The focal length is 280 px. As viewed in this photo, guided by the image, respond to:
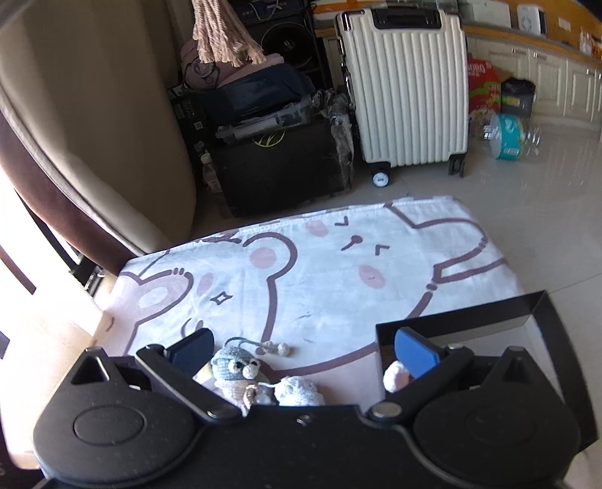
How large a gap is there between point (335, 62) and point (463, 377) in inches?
47.94

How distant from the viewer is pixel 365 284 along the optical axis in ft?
1.204

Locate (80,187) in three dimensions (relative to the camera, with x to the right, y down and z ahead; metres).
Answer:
(-0.397, -0.130, 0.359)

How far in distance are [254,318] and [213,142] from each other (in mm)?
633

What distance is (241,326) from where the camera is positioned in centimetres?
36.2

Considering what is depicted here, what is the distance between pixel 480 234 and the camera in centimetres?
38.2

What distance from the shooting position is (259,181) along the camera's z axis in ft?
2.457

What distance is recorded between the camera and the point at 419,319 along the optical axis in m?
0.239

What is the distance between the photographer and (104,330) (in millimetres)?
422

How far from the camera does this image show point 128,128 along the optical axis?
51.1cm

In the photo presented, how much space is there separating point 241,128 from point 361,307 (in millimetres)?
605

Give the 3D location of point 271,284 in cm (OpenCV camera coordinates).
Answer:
(-5.2, 3.3, 40.5)

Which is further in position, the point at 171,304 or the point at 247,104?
the point at 247,104

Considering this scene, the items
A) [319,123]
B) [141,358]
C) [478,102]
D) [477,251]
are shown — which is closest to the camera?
[141,358]

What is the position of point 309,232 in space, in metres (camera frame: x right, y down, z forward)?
(0.005, -0.047, 0.461)

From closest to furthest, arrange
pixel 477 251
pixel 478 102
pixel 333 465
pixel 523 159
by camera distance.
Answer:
pixel 333 465 → pixel 477 251 → pixel 523 159 → pixel 478 102

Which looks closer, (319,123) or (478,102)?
(319,123)

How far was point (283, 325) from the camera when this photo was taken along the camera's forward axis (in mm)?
350

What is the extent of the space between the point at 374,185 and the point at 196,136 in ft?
2.265

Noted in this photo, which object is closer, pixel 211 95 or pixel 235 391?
pixel 235 391

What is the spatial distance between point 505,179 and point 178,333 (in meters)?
0.992

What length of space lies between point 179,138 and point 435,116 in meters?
0.789

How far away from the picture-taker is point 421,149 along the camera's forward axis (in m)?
0.745
